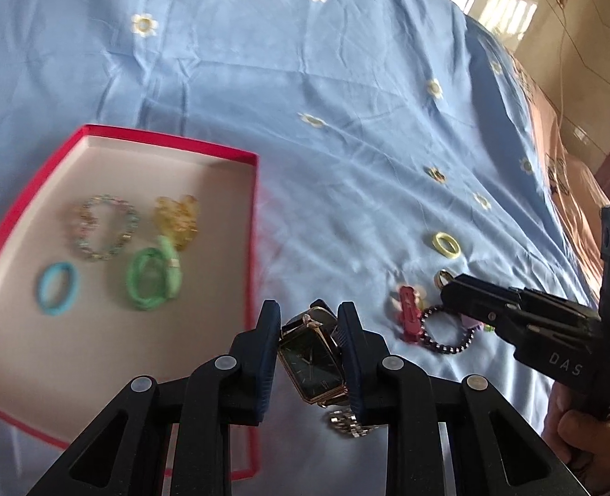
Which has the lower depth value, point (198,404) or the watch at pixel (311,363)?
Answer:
point (198,404)
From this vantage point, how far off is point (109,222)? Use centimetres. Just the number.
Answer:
19.5
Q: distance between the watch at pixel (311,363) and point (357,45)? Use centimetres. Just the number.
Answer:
55.9
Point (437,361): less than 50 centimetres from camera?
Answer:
yes
